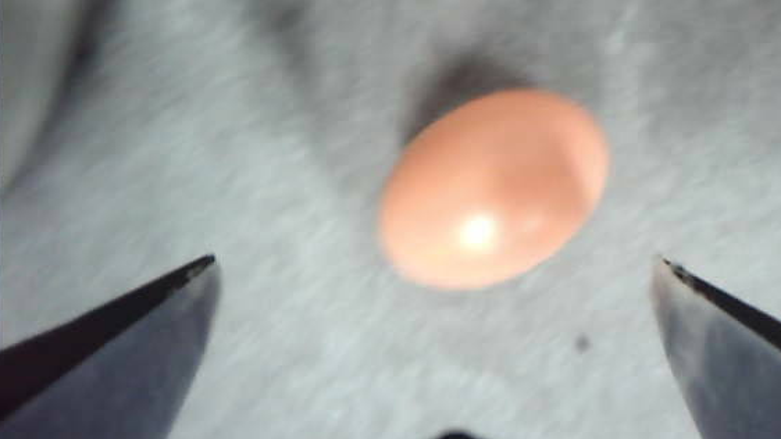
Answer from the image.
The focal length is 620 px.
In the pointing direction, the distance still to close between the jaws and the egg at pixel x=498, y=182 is 2 centimeters.
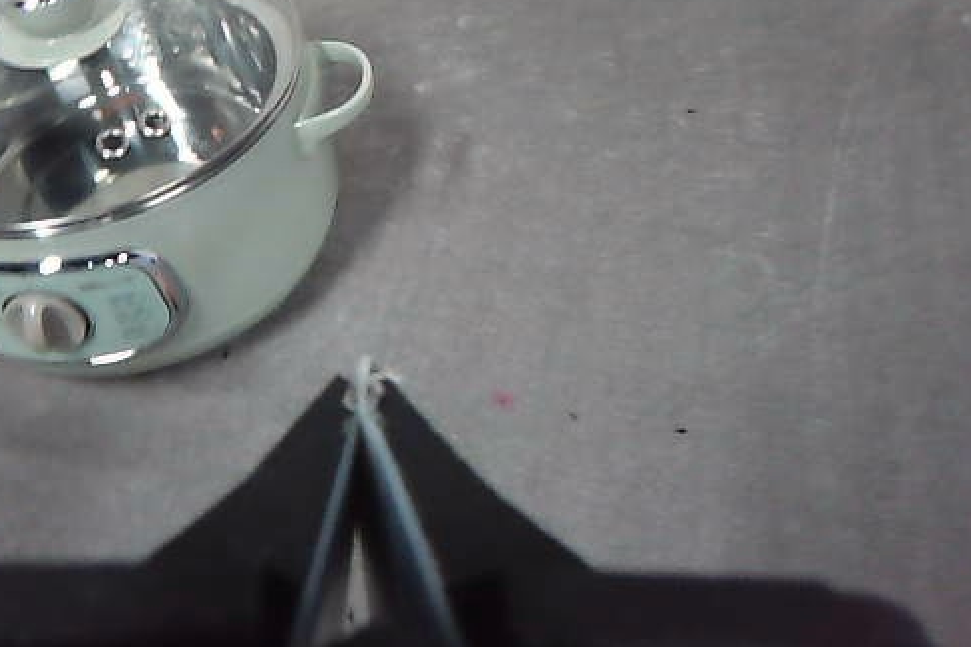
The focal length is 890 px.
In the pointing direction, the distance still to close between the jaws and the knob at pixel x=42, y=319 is 27 centimeters.
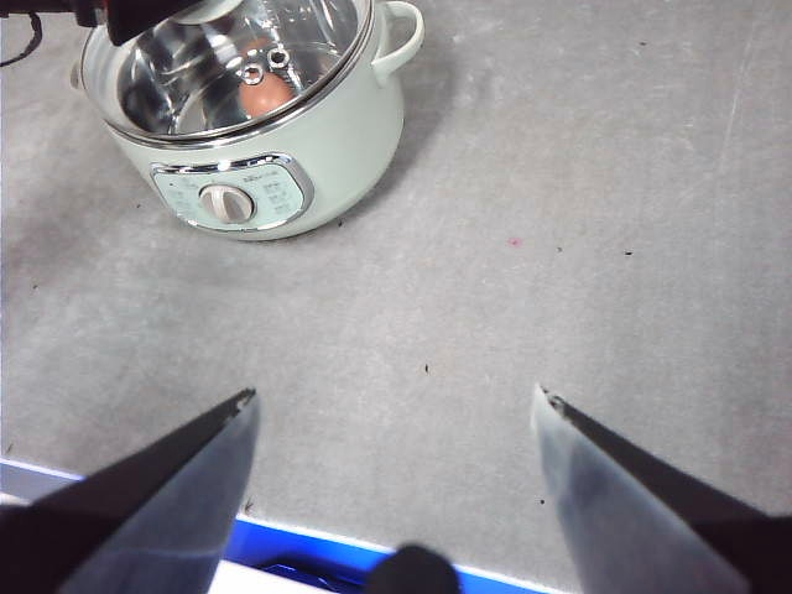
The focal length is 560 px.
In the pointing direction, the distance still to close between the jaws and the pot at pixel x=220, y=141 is 29 centimeters.
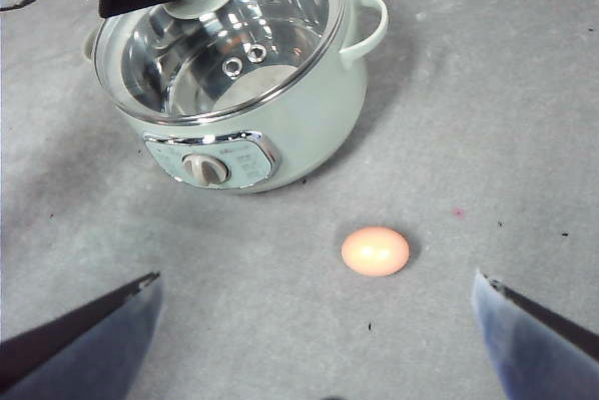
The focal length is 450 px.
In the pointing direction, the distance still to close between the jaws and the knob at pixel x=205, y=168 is 27 centimeters.
